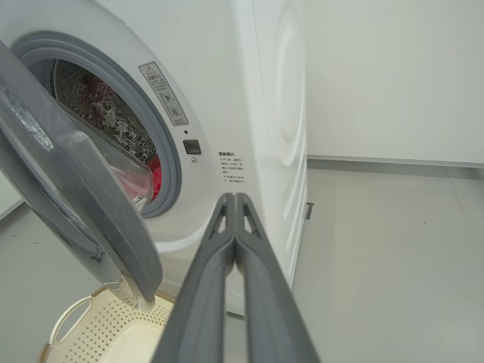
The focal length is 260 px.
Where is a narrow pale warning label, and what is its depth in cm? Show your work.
Position in the image: (151, 72)
Opposite edges: (146, 63), (182, 124)
Size in the image = √((182 - 146)² + (124 - 63)²) = 71 px
Real size ≈ 7.4 cm
Distance from the camera = focal length · real size / size in the image = 260 · 7.4 / 71 = 27.1 cm
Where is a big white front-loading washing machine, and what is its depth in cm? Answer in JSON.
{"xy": [192, 56], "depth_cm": 23.9}
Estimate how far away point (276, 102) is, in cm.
34.3
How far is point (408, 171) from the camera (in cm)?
82.7
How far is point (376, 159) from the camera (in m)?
0.812
